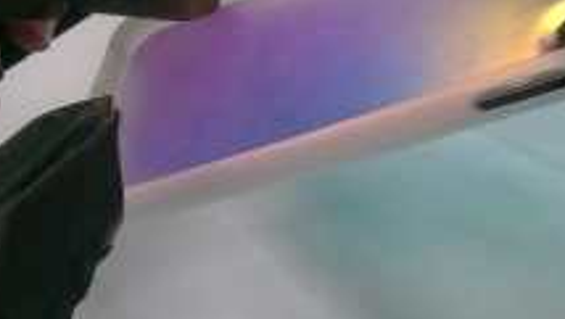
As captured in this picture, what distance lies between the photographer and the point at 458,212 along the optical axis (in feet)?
0.75

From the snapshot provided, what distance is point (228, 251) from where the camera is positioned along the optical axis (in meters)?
0.26

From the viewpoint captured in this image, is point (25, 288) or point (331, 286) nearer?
point (25, 288)

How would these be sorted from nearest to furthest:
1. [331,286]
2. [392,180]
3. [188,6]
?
[188,6]
[331,286]
[392,180]

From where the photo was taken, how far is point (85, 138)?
82 millimetres

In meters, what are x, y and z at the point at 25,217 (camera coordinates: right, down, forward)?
(-0.029, 0.006, 0.067)

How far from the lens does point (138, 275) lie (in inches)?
10.57

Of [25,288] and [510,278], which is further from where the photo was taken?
[510,278]

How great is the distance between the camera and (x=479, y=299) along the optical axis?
0.671 feet

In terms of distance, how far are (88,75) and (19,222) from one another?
1.168 feet

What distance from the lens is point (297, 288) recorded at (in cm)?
23.5

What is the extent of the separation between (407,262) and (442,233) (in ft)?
0.06

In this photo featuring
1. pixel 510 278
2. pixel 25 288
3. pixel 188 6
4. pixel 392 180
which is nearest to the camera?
pixel 25 288

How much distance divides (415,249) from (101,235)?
6.36 inches

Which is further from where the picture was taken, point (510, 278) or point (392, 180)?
point (392, 180)

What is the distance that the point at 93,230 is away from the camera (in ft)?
0.27

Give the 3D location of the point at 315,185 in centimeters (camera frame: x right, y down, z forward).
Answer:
(1.5, 1.2, 26.4)

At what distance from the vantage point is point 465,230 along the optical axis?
0.732 ft

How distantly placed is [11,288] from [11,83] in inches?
16.14

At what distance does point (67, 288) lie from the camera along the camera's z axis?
0.255 feet

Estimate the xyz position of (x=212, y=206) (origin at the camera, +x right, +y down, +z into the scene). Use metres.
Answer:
(-0.033, 0.022, 0.279)

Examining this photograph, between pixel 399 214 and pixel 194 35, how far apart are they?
116 millimetres

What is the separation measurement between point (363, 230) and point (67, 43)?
0.31m
